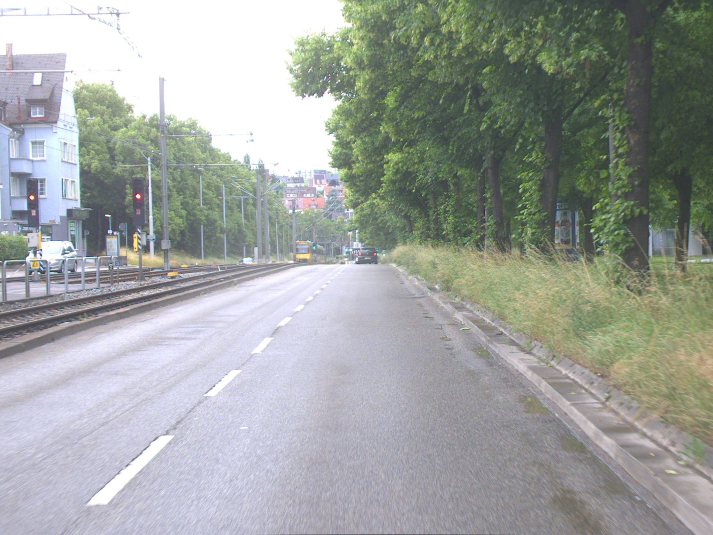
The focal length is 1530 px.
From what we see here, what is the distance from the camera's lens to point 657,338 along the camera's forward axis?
1287cm

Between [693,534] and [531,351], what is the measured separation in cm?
1148

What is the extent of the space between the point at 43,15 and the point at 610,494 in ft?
110

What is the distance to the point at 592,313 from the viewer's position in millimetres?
15505

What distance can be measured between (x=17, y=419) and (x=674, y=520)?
22.0 ft

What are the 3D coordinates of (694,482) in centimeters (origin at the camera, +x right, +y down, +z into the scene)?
(190, 120, 856)

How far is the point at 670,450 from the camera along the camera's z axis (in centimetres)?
978

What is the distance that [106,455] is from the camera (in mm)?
10441

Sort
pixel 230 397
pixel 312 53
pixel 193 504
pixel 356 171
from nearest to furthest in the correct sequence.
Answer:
pixel 193 504
pixel 230 397
pixel 312 53
pixel 356 171

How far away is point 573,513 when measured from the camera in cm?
830

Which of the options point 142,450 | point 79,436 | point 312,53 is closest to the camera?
point 142,450

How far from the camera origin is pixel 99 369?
59.6ft

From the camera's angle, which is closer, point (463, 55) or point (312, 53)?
point (463, 55)

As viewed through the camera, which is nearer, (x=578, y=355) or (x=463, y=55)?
(x=578, y=355)

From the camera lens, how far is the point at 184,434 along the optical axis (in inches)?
466

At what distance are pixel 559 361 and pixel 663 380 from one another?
5638 mm

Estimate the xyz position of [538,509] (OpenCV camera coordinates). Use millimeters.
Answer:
(1005, 1326, 8421)

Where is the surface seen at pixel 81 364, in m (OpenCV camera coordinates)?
(-3.45, 1.21, 19.20)

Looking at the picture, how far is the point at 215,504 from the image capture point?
8600mm

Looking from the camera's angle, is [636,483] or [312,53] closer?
[636,483]

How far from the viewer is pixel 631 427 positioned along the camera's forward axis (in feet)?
36.4

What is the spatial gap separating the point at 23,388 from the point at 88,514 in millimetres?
7295

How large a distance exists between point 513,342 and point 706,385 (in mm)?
11020
